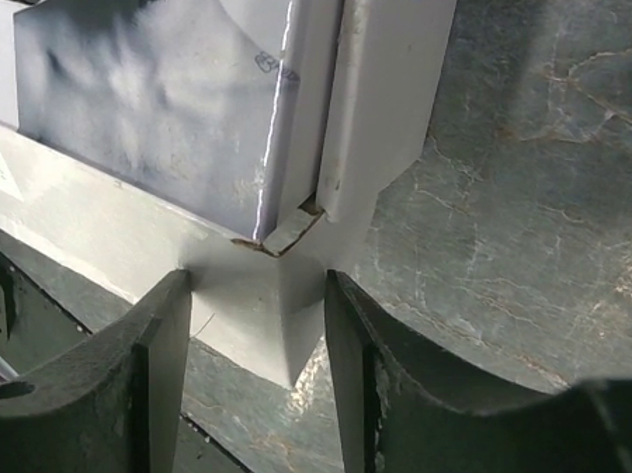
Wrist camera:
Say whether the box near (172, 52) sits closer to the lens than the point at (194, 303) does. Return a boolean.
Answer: True
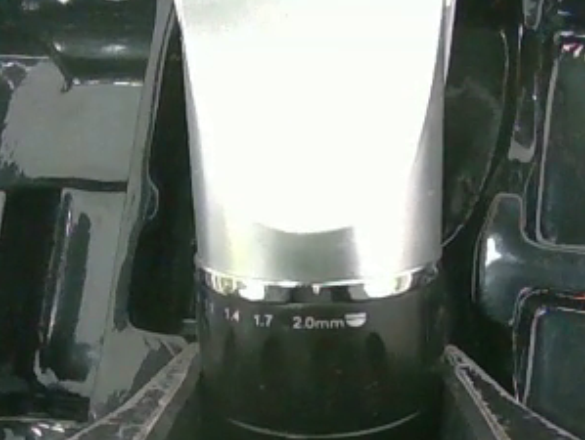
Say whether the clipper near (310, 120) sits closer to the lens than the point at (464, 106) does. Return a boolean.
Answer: True
